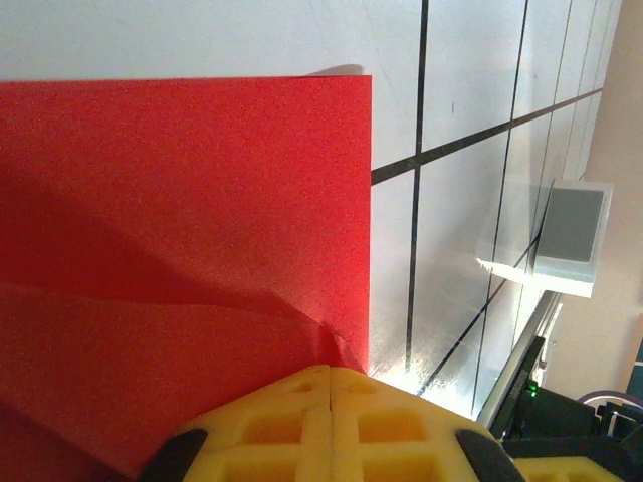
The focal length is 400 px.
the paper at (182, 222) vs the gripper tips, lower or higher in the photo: higher
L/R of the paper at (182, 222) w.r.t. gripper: left
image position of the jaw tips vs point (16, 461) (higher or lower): higher
